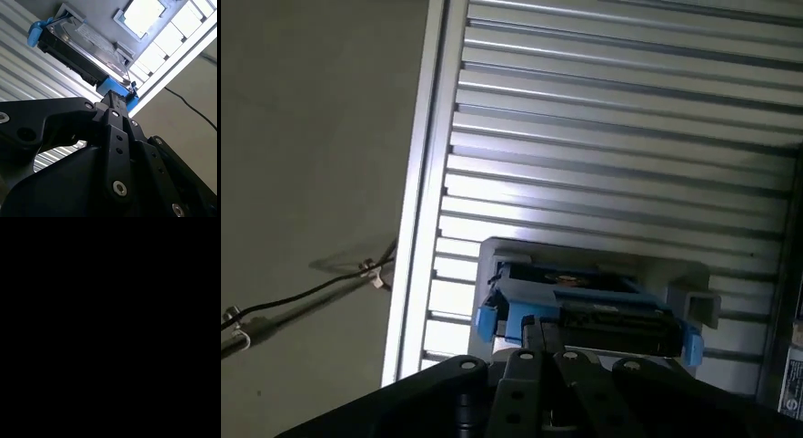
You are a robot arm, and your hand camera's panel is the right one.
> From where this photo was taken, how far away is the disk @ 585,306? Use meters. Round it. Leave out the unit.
0.19
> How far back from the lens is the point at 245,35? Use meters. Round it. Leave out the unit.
1.16
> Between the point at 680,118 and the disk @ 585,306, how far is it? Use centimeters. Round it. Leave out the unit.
23
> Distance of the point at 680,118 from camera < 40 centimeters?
yes
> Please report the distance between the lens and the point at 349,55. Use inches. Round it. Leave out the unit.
46
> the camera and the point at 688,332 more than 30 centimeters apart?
no
